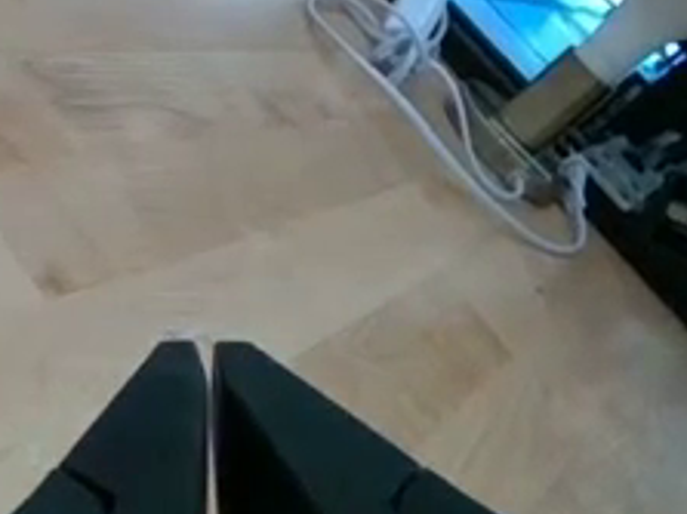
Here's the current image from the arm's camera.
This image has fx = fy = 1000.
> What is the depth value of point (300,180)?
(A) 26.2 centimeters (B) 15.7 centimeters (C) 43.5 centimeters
C
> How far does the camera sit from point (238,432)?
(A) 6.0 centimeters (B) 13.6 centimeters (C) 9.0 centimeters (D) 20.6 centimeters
C
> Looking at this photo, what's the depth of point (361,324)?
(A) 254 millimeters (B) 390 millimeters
B
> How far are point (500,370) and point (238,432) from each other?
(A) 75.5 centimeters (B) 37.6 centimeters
B
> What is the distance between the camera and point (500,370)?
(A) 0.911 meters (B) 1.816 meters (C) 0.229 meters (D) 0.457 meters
D
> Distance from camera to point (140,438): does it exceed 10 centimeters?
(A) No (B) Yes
A
